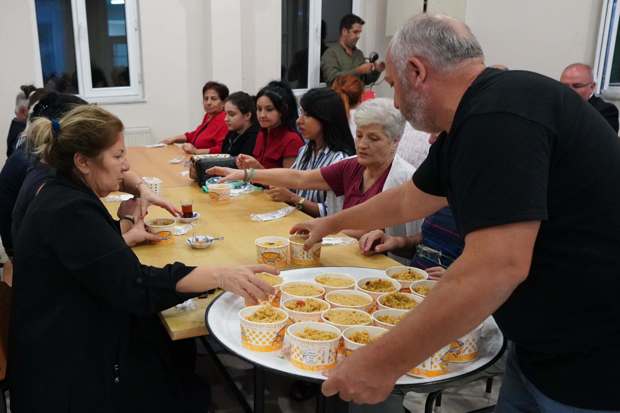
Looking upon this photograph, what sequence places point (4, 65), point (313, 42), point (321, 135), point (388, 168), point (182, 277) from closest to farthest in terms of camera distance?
point (182, 277) → point (388, 168) → point (321, 135) → point (4, 65) → point (313, 42)

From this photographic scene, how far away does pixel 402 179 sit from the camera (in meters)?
2.48

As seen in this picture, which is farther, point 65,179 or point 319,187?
point 319,187

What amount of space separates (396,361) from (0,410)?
132 cm

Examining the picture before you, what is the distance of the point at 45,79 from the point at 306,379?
6.17m

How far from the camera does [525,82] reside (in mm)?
959

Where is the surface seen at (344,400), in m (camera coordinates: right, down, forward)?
(0.09, 0.49, 1.31)

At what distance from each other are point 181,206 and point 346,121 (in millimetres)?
1142

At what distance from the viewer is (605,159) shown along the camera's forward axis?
100 cm

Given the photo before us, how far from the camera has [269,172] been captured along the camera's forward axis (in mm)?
2846

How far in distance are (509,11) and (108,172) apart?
16.7 feet

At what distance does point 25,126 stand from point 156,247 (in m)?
2.64

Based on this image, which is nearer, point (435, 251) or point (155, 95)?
point (435, 251)

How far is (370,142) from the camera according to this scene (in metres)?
2.54

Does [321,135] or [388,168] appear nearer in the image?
[388,168]

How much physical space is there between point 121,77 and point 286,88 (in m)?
3.52

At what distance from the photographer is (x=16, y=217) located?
6.72 ft

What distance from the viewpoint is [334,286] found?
164 centimetres

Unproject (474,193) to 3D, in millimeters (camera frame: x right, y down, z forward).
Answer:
(291, -23, 928)

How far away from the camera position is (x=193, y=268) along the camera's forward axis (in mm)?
1549

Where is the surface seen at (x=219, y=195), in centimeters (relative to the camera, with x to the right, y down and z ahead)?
(-52, -6, 300)

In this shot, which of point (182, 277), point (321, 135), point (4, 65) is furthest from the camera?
point (4, 65)

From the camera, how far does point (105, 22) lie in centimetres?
636
